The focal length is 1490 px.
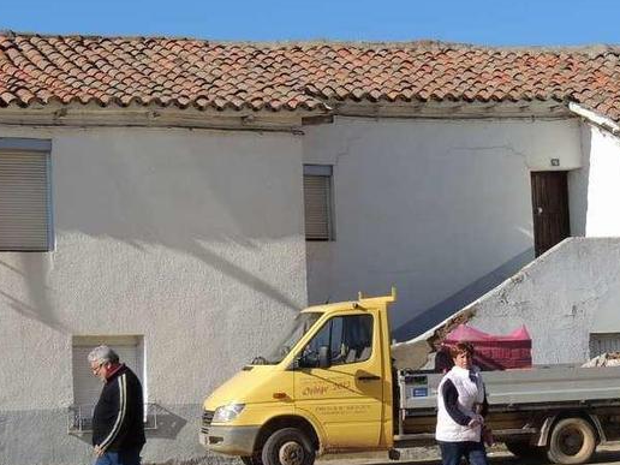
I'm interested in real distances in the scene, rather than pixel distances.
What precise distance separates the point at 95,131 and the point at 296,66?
15.2 ft

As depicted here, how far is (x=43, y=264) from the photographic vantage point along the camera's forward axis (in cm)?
1938

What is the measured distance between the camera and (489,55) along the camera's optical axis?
25180 mm

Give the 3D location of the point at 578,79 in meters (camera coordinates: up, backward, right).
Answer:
(2.48, -24.11, 4.37)

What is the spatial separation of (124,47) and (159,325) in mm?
5400

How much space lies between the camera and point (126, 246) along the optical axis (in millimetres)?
19738

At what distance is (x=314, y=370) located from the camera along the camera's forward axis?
17.7 m

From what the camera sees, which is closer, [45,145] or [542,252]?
[45,145]

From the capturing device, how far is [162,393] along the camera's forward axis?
64.9ft

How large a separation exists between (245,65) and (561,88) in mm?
5043

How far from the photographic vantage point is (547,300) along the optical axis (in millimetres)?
21251

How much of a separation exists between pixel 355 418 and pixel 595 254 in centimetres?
561

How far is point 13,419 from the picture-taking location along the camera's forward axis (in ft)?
62.6

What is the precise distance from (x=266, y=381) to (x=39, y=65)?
6539 millimetres

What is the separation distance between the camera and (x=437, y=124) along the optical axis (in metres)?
22.8

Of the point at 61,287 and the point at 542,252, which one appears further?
the point at 542,252

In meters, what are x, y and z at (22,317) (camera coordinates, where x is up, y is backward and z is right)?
(-1.10, -19.25, -3.71)

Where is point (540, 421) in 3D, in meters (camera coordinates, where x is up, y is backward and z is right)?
(-2.33, -18.34, 2.84)

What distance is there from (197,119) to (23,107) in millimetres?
2383

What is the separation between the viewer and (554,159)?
2329 cm

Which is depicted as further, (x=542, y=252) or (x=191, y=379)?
(x=542, y=252)
